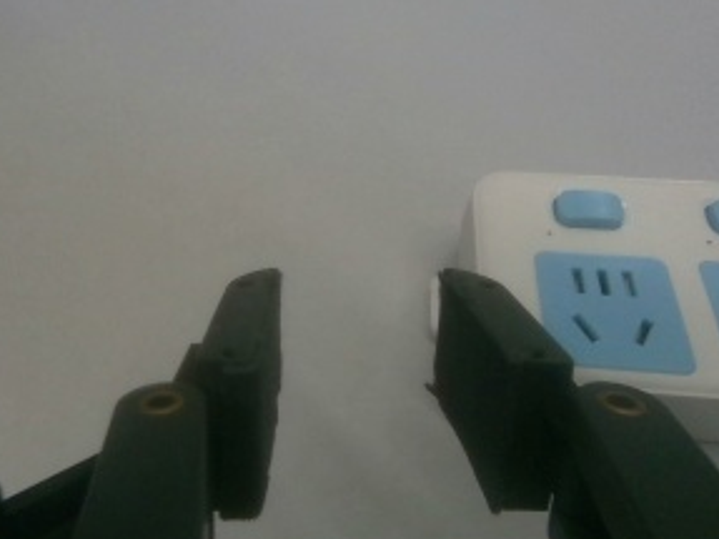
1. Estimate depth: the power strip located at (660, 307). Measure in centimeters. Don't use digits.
fourteen centimetres
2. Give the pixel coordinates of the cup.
not in this picture
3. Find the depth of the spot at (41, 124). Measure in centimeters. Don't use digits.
twenty-two centimetres
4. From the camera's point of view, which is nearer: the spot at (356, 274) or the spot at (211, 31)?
the spot at (356, 274)
